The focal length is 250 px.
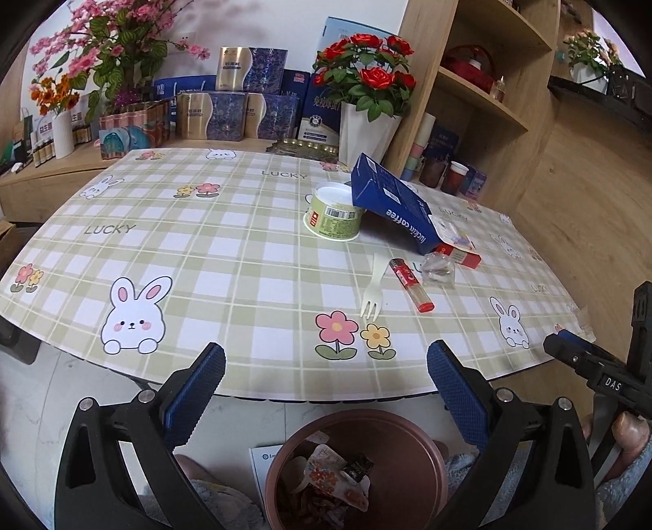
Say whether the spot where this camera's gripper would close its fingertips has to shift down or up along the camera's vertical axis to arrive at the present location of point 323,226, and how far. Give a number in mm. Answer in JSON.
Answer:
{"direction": "up", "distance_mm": 94}

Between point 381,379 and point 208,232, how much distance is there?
262 mm

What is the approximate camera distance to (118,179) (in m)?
0.353

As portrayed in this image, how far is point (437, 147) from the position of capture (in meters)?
0.863

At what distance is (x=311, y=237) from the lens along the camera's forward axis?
33.5cm

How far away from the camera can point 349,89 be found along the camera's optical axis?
51.6cm

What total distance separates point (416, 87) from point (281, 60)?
412 mm

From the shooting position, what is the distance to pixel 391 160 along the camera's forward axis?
683 mm

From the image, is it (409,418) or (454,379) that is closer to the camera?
(454,379)

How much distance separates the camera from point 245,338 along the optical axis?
0.671ft

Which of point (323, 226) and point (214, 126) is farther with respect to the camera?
point (214, 126)

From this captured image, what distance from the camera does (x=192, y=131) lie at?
65.4 cm

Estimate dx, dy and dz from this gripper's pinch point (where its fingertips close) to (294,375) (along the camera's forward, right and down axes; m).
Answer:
(0.060, -0.024, 0.050)

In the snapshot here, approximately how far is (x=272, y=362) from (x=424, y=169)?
0.795 meters

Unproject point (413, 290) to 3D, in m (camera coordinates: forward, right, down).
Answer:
(0.290, 0.108, 0.024)

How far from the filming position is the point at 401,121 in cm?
61.6

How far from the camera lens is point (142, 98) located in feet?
1.885

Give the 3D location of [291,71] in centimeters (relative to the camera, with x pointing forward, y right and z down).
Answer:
(63.4, -10.7, -66.1)

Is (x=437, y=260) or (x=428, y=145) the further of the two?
(x=428, y=145)

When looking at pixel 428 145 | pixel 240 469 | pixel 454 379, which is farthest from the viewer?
pixel 428 145

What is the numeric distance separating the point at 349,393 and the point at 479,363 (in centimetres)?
16.5

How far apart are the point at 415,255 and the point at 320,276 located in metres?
0.166

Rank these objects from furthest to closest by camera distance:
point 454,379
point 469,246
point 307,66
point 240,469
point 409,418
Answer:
point 307,66, point 409,418, point 240,469, point 469,246, point 454,379

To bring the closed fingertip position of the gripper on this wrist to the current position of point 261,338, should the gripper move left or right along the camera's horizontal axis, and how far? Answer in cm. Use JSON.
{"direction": "left", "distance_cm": 5.4}

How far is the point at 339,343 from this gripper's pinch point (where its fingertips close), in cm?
9.8

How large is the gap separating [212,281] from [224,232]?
0.085 m

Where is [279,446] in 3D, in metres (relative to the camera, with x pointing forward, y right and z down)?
(0.468, -0.103, 0.402)
